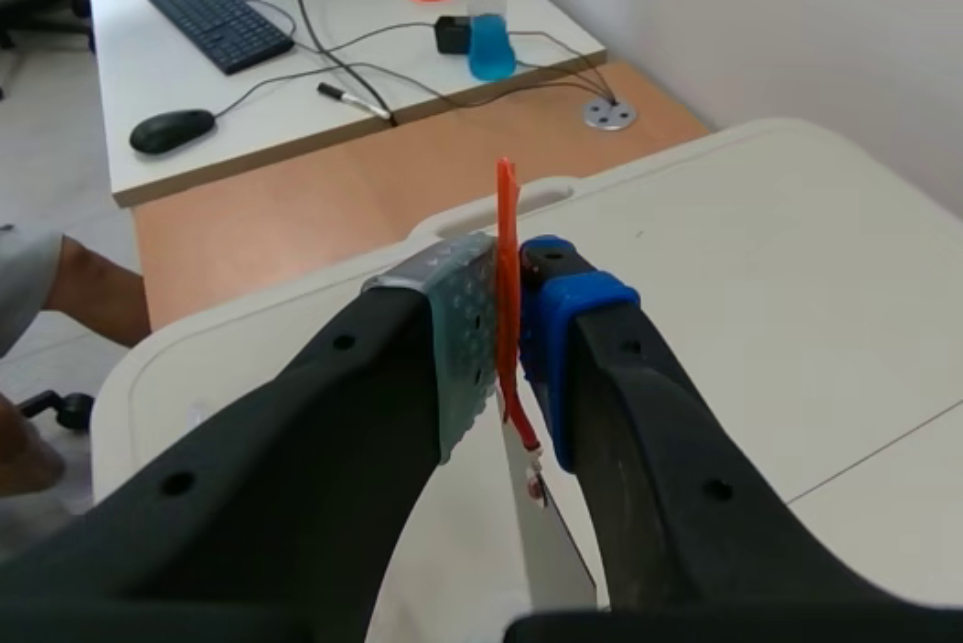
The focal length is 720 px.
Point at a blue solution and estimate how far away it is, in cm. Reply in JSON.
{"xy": [491, 54], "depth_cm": 101.9}
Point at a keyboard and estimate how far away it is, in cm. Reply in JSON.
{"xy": [220, 22], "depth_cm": 114.0}
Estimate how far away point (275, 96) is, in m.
1.01
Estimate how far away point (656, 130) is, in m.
0.95
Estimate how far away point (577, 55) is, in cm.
107.1
